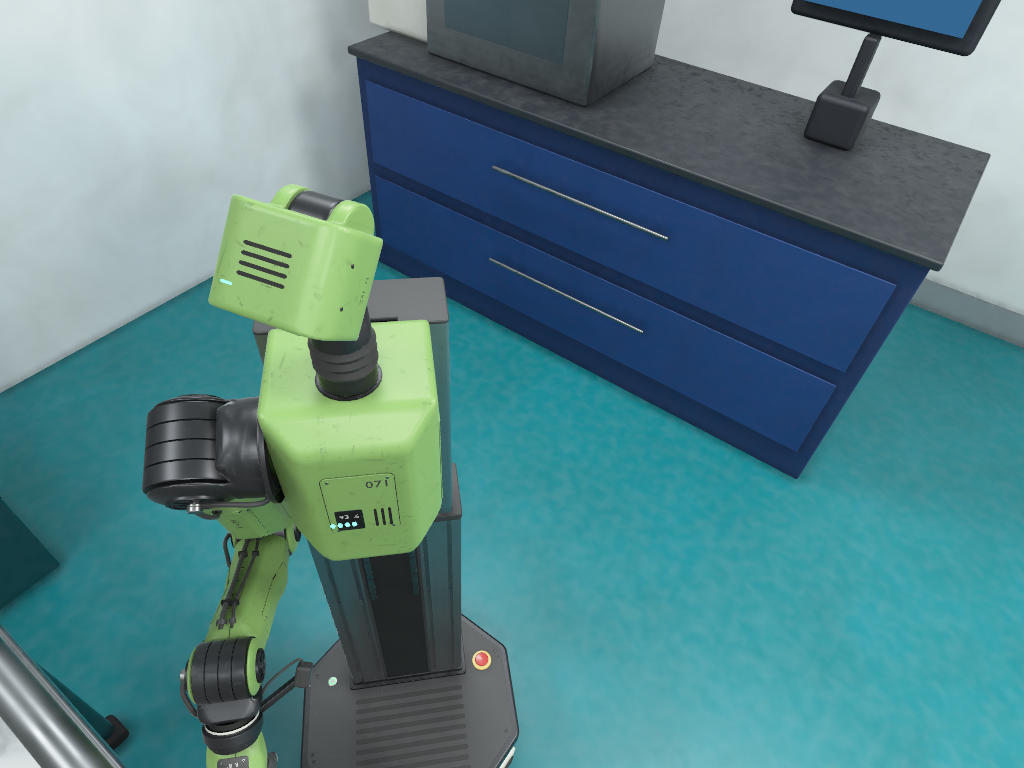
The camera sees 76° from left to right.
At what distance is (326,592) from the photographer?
48.70 inches

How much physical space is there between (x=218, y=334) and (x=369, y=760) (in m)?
1.91

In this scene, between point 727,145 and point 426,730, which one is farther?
point 727,145

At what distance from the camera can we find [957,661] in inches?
77.54

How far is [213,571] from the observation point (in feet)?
6.68

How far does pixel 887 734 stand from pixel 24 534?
2494 mm

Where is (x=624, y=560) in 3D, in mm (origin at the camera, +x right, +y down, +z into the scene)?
(369, 578, 2142)

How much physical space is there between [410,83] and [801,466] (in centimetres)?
199.8

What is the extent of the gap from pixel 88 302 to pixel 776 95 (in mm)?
2754

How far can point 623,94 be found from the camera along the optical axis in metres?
2.30

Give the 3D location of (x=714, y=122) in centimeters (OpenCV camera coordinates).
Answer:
(67.6, -87.3, 218.1)

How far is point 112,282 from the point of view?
2650mm

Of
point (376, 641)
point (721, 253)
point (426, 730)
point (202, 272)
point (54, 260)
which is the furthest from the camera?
point (202, 272)

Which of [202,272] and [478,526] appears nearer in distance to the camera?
[478,526]

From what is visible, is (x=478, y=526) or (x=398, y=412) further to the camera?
(x=478, y=526)

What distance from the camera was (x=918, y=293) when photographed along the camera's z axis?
123.71 inches

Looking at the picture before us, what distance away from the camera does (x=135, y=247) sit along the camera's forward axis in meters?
2.66

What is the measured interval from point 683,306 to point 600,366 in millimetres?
517

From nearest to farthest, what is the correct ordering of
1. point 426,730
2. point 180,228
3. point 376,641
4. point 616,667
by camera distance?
1. point 376,641
2. point 426,730
3. point 616,667
4. point 180,228

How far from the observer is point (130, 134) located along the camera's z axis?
2441 millimetres

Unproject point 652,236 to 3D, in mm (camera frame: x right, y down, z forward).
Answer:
(464, -487, 2159)

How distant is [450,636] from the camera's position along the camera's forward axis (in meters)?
1.49

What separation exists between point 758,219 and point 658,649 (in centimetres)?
130.6
